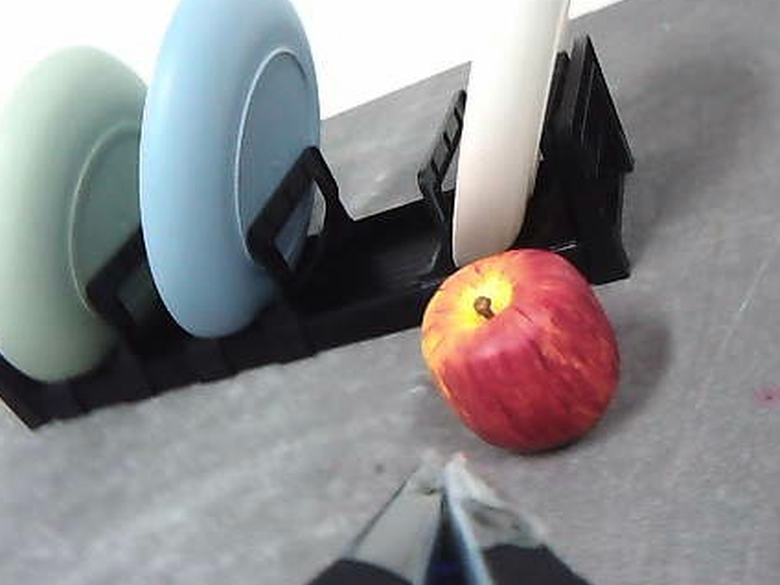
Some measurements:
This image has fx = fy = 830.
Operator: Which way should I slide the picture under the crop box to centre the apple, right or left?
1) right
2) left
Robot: 2
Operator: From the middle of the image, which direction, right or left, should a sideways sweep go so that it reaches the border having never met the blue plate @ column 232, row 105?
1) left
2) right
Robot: 2
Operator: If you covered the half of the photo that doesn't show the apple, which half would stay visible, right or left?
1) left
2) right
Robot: 2
